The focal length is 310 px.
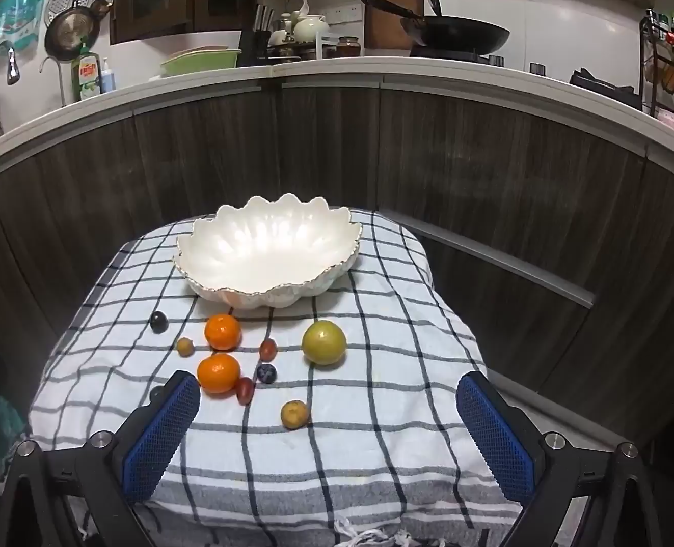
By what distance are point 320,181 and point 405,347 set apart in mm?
656

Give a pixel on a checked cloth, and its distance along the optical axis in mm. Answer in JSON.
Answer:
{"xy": [375, 387], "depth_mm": 305}

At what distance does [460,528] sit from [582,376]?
63.8 centimetres

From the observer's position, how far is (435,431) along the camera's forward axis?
0.242m

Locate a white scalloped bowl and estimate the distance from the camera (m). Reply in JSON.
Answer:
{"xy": [268, 255], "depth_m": 0.517}

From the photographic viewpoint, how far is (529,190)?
20.38 inches

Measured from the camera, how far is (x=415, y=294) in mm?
425

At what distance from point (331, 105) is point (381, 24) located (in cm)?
65.0

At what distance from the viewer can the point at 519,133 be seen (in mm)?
477

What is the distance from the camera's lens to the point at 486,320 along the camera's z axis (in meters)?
0.712

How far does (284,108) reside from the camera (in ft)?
2.761

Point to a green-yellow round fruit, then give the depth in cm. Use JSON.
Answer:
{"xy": [324, 342], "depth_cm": 31.3}

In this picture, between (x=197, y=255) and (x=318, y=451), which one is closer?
(x=318, y=451)

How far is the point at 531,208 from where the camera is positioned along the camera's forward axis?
531mm

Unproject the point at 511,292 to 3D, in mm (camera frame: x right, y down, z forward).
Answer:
(398, 42, 635)

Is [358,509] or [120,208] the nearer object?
[358,509]

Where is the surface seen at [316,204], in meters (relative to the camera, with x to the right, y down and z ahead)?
(-0.036, -0.122, 0.545)

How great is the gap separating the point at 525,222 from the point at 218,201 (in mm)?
798

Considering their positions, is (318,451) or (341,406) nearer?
(318,451)

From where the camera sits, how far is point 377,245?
0.539m
